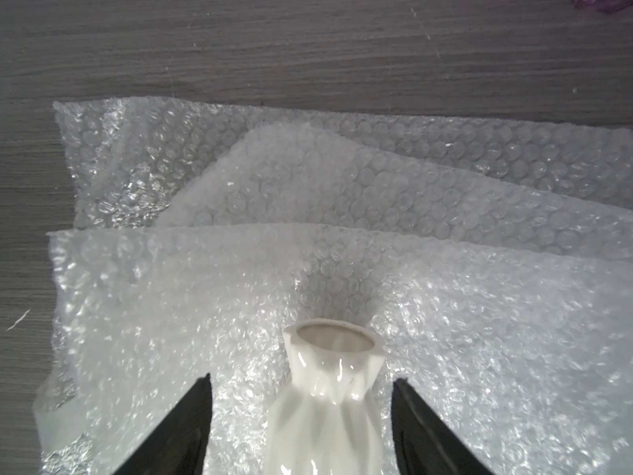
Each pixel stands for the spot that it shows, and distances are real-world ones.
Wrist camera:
Measured point to point, pixel 343,194 and pixel 163,25 are one hundred sixty-six millimetres apart.
Between pixel 159,96 and pixel 209,398, the object deeper in the scene is pixel 159,96.
From the lens, pixel 143,180 is about one hundred seventy-five millimetres away.
Pixel 594,139 is at a depth of one hundred sixty-three millimetres.
Relative to the camera, pixel 163,25 sits at a depth of one hundred eighty-one millimetres.
